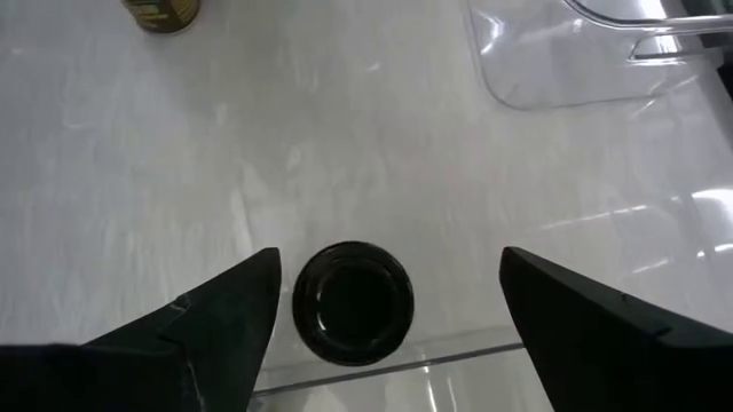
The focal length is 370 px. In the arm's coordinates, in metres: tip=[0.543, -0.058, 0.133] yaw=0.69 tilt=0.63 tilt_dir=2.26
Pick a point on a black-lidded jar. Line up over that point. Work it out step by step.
Black-lidded jar: pixel (352, 302)
Spot straight below the gripper: (392, 276)
Gap right in the picture: about -0.015 m
Gap up in the picture: about -0.010 m
Picture right, in the arm's axes = (cos(yaw), sin(yaw)) = (cos(0.69), sin(0.69)) = (0.771, 0.637)
Picture up, in the arm's axes = (-sin(yaw), cos(yaw)) = (-0.637, 0.771)
Move = gap right * picture right + gap up * picture up = -0.015 * (0.771, 0.637) + (-0.010) * (-0.637, 0.771) = (-0.005, -0.017) m
Target = tip + move = (0.543, -0.058) + (-0.005, -0.017) = (0.538, -0.075) m
Distance to move = sqrt((-0.005)^2 + (-0.017)^2) = 0.018 m
Already lined up (within 0.02 m)? 0.018 < 0.02, so yes
